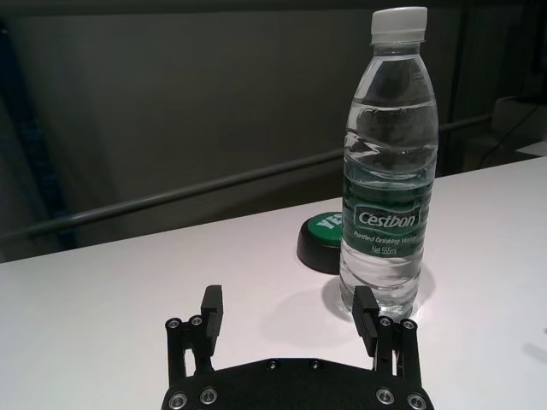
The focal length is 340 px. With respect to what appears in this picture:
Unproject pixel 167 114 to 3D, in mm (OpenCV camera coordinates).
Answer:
(-239, -211, 777)

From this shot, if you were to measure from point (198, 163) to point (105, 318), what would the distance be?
1.950 ft

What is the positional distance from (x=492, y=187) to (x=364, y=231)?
0.377 m

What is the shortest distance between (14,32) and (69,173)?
278 millimetres

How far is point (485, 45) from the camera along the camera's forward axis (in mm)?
1215

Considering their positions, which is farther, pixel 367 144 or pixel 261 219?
pixel 261 219

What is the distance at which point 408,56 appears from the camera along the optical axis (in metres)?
0.207

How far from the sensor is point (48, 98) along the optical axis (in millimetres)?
665

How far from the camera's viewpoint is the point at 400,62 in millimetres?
207

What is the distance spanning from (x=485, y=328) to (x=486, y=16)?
4.398ft

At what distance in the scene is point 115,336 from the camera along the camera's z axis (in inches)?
10.90

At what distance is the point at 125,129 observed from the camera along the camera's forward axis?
2.457 feet

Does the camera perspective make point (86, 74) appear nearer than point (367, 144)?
No

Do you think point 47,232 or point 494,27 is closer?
point 47,232

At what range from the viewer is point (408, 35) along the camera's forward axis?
0.197 meters

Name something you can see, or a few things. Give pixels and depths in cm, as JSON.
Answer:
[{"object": "dome", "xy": [322, 242], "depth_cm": 33.2}, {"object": "bottle", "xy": [390, 161], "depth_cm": 21.6}]

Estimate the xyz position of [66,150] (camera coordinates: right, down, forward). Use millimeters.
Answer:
(-438, -115, 712)

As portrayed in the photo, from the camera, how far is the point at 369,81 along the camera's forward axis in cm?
21.7
